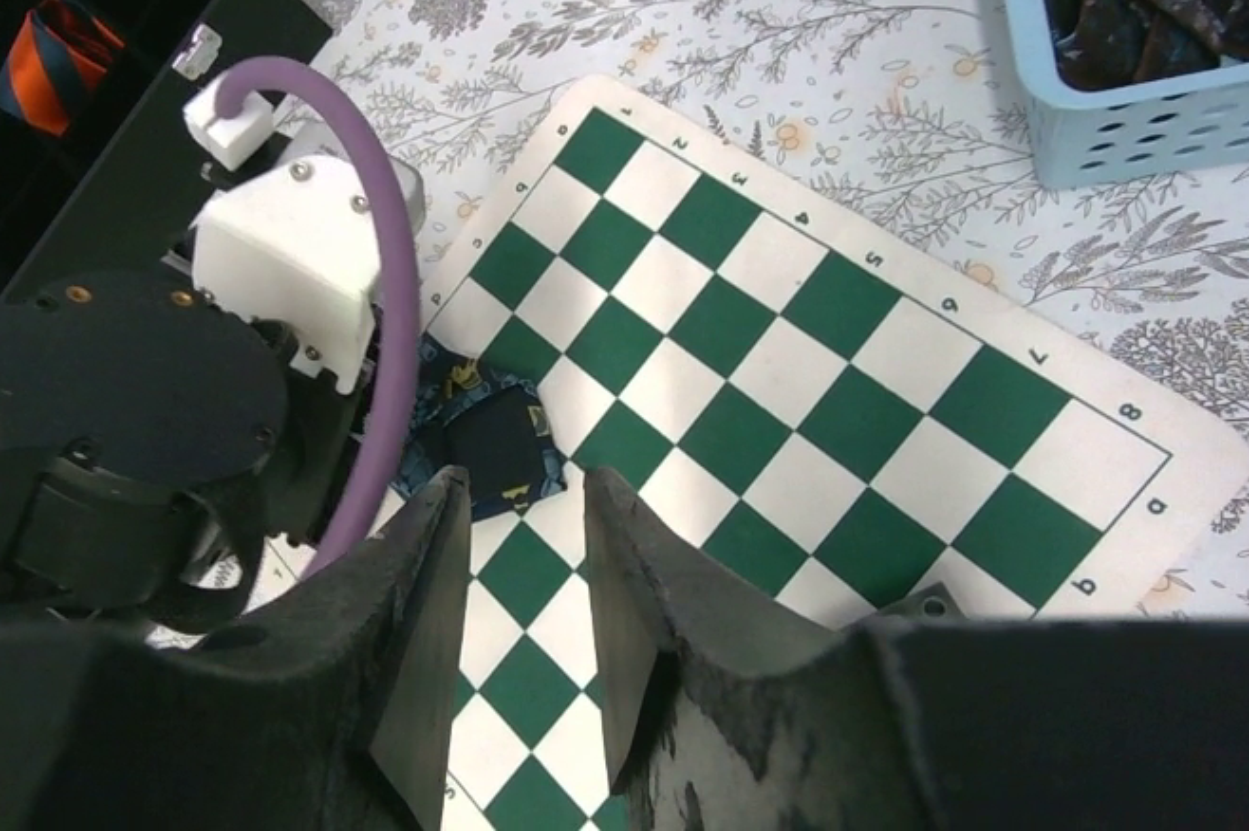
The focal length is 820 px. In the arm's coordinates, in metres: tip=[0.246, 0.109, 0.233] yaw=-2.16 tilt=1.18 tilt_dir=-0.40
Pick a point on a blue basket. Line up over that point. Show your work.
Blue basket: at (1229, 114)
Going straight down, the gripper lands at: (757, 555)
Offset right in the image ≈ 0.173 m
Offset up in the image ≈ 0.135 m
Image right, in the arm's axes = (cos(yaw), sin(yaw)) = (cos(-2.16), sin(-2.16)) = (-0.556, -0.831)
Image up, in the arm's axes = (-sin(yaw), cos(yaw)) = (0.831, -0.556)
Move = offset right × image right + offset up × image up = 0.173 × (-0.556, -0.831) + 0.135 × (0.831, -0.556) = (0.016, -0.219) m
Target = tip + move = (0.246, 0.109) + (0.016, -0.219) = (0.262, -0.110) m
Distance to move = √(0.016² + (-0.219)²) = 0.220 m
Lined up already (within 0.02 m)? 0.220 ≥ 0.02, so no
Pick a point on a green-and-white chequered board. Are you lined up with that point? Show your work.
Green-and-white chequered board: at (876, 437)
Going straight down, the gripper lands at: (757, 555)
Offset right in the image ≈ 0.052 m
Offset up in the image ≈ 0.047 m
Image right, in the arm's axes = (cos(yaw), sin(yaw)) = (cos(-2.16), sin(-2.16)) = (-0.556, -0.831)
Image up, in the arm's axes = (-sin(yaw), cos(yaw)) = (0.831, -0.556)
Move = offset right × image right + offset up × image up = 0.052 × (-0.556, -0.831) + 0.047 × (0.831, -0.556) = (0.010, -0.069) m
Target = tip + move = (0.246, 0.109) + (0.010, -0.069) = (0.256, 0.040) m
Distance to move = √(0.010² + (-0.069)²) = 0.070 m
Lined up (within 0.02 m)? 0.070 ≥ 0.02, so no
